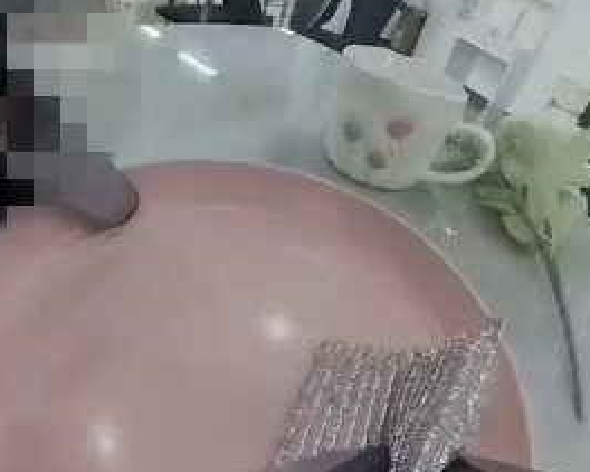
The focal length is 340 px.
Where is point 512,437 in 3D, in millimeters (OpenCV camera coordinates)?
(85, 83, 103)

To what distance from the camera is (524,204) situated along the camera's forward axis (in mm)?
234

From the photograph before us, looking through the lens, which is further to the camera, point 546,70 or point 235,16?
point 546,70

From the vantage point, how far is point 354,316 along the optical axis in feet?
0.550

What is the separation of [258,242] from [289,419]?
9.6 centimetres

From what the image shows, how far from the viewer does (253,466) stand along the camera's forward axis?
0.116m

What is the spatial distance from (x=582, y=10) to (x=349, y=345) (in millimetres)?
3723

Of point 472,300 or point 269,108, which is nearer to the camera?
point 472,300

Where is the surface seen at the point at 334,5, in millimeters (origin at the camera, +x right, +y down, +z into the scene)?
(230, -2089, 2878)

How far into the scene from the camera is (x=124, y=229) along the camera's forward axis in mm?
186

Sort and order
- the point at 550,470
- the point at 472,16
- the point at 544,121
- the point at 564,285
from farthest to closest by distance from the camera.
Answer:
the point at 472,16, the point at 544,121, the point at 564,285, the point at 550,470

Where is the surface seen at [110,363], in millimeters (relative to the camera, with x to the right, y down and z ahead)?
(-81, 51, 141)

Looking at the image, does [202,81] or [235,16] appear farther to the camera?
[235,16]

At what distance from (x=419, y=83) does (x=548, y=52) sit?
11.317 ft

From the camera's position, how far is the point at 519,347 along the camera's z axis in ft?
0.546

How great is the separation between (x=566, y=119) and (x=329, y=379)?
31.9cm

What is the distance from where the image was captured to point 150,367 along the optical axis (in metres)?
0.142

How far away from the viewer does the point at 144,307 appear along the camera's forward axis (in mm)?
161

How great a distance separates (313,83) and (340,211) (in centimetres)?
29.8

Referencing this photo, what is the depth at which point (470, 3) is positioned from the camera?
282.5 cm

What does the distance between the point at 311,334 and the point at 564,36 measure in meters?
3.676

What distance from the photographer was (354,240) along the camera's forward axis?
7.55 inches

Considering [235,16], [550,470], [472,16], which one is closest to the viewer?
[550,470]
